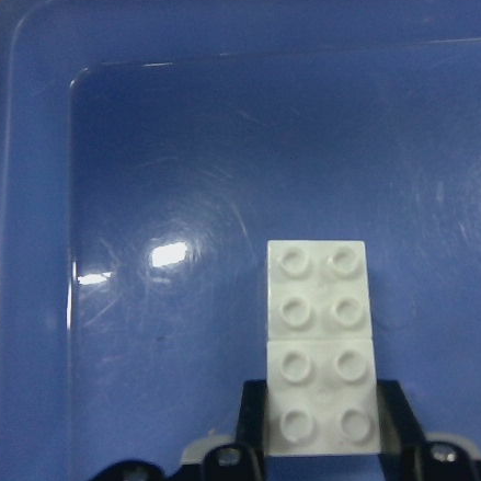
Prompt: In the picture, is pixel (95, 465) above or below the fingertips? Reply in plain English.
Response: In the picture, pixel (95, 465) is below the fingertips.

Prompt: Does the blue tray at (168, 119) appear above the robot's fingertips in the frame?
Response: Yes.

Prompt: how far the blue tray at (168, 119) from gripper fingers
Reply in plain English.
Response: 12 centimetres from the fingertips.

